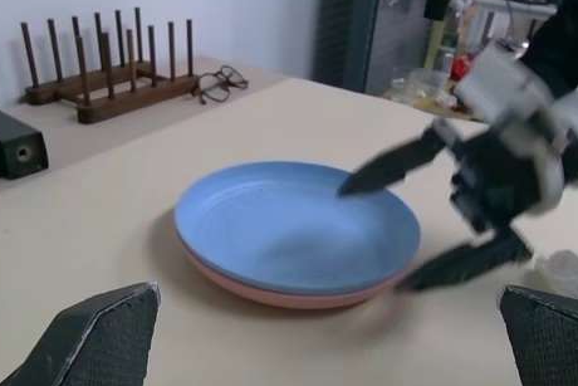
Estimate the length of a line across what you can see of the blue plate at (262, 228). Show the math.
Real size ~ 18.3 cm
Endpoints: (177, 228), (419, 228)
Size in pixels = 419 - 177 = 242 px
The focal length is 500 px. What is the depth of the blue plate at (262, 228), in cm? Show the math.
Distance from the camera = focal length * real size / size in pixels = 500 * 18.3 / 242 = 37.8 cm
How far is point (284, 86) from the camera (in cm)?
79.0
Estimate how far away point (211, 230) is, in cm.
39.5
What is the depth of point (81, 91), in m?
0.674
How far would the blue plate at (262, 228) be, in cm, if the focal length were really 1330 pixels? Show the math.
Distance from the camera = focal length * real size / size in pixels = 1330 * 18.3 / 242 = 100.6 cm
